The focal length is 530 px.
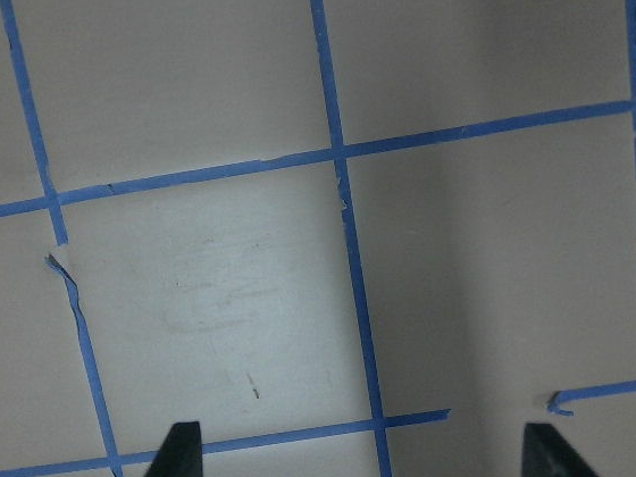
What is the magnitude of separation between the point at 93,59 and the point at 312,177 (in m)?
0.20

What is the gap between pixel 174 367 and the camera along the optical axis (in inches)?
18.21

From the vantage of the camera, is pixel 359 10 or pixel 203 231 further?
pixel 203 231

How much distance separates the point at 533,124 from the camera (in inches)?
16.74

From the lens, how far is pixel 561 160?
16.91 inches

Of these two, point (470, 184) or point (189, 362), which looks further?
point (189, 362)

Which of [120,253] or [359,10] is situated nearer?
[359,10]

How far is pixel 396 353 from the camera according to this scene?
0.46 metres

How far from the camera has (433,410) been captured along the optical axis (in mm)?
466

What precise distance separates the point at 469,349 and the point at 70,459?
0.37m

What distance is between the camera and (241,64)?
420 mm

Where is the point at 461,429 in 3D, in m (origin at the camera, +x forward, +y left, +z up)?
(0.468, -0.129, -0.171)

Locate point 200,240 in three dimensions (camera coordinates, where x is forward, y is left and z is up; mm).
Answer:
(444, 99, -1)

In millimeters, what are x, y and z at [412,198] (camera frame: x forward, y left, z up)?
(436, -79, 33)

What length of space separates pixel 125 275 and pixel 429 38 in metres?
0.32

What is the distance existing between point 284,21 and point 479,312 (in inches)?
11.40

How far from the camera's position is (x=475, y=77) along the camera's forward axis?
42.0 cm

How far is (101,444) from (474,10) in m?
0.49

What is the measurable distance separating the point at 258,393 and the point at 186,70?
0.28 meters

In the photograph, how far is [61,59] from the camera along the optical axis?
422mm

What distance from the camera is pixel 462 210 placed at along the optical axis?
43.7 cm
